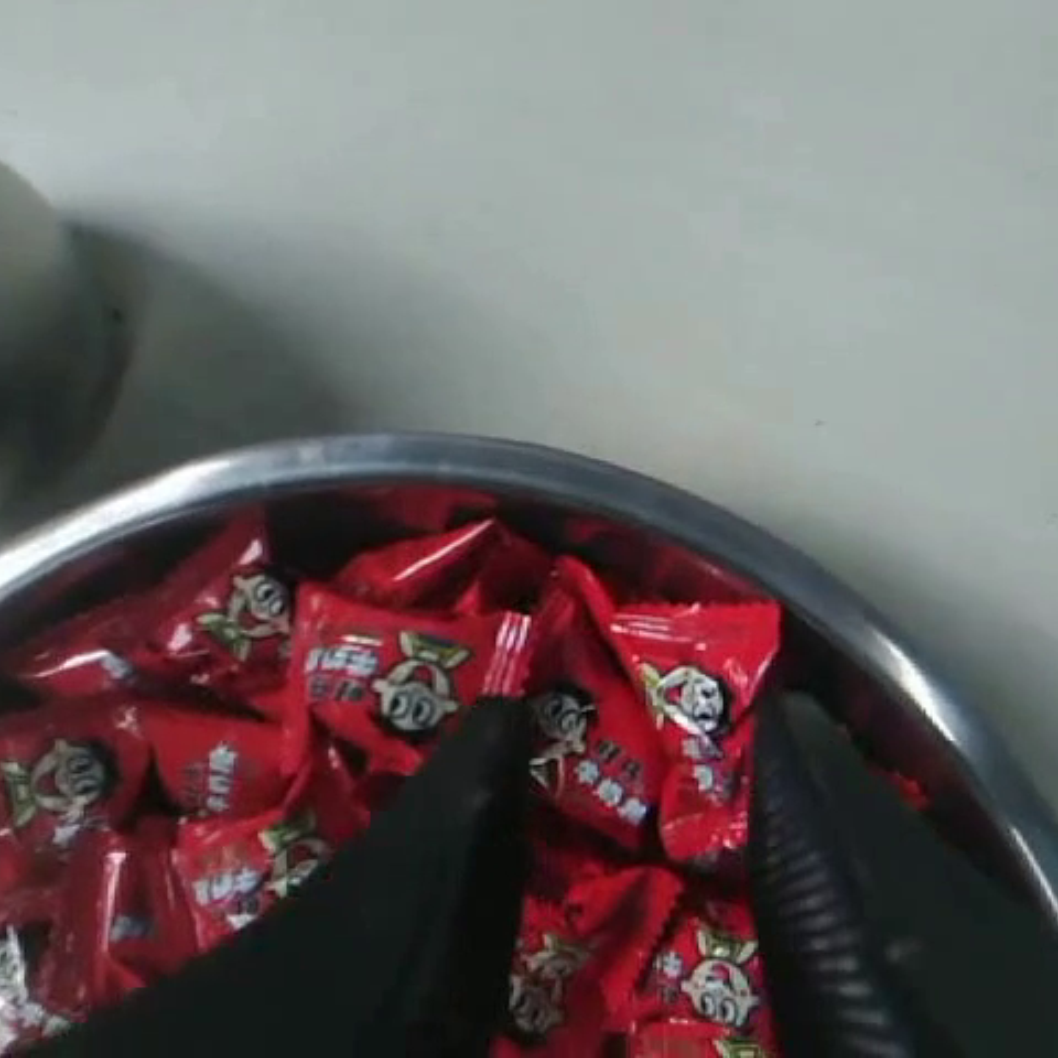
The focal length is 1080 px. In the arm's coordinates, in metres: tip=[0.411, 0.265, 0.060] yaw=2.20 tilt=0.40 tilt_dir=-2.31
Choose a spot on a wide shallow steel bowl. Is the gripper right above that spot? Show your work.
Wide shallow steel bowl: at (631, 523)
Where the gripper would land: (665, 695)
Offset right in the image ≈ -0.006 m
Offset up in the image ≈ 0.028 m
Image right, in the arm's axes = (cos(yaw), sin(yaw)) = (cos(2.20), sin(2.20)) = (-0.589, 0.808)
Image up, in the arm's axes = (-sin(yaw), cos(yaw)) = (-0.808, -0.589)
Move = offset right * image right + offset up * image up = -0.006 * (-0.589, 0.808) + 0.028 * (-0.808, -0.589) = (-0.019, -0.021) m
New position = tip + move = (0.411, 0.265) + (-0.019, -0.021) = (0.392, 0.244) m
Distance to move = sqrt((-0.019)^2 + (-0.021)^2) = 0.028 m
Lined up (within 0.02 m)? 0.028 >= 0.02, so no
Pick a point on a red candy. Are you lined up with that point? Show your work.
Red candy: at (384, 677)
Where the gripper would land: (665, 695)
Offset right in the image ≈ -0.042 m
Offset up in the image ≈ 0.003 m
Image right, in the arm's axes = (cos(yaw), sin(yaw)) = (cos(2.20), sin(2.20)) = (-0.589, 0.808)
Image up, in the arm's axes = (-sin(yaw), cos(yaw)) = (-0.808, -0.589)
Move = offset right * image right + offset up * image up = -0.042 * (-0.589, 0.808) + 0.003 * (-0.808, -0.589) = (0.022, -0.036) m
New position = tip + move = (0.411, 0.265) + (0.022, -0.036) = (0.433, 0.229) m
Distance to move = sqrt(0.022^2 + (-0.036)^2) = 0.042 m
Lined up (within 0.02 m)? 0.042 >= 0.02, so no
